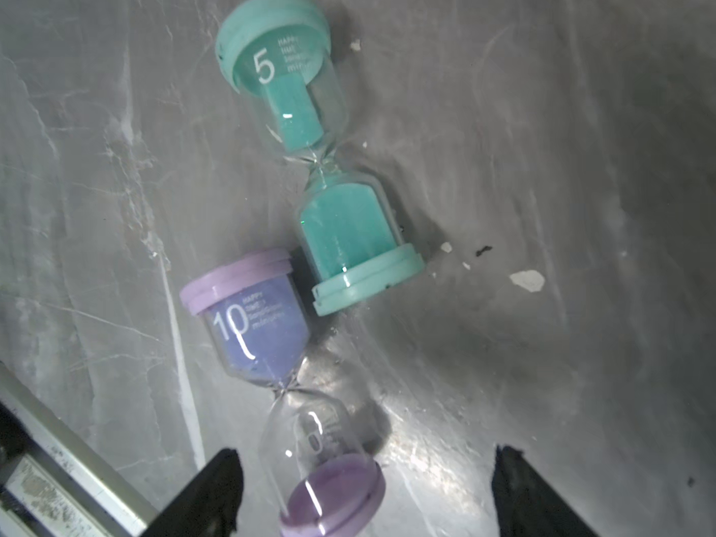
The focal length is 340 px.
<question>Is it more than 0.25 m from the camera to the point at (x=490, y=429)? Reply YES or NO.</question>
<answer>NO</answer>
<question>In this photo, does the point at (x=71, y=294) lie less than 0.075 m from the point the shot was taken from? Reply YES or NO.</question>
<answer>NO</answer>
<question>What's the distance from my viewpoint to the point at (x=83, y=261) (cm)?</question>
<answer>about 17 cm</answer>
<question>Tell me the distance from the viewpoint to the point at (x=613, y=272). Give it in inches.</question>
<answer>about 6 in</answer>
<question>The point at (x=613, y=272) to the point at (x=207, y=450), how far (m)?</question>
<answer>about 0.20 m</answer>
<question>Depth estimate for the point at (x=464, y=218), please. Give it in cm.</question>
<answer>about 15 cm</answer>
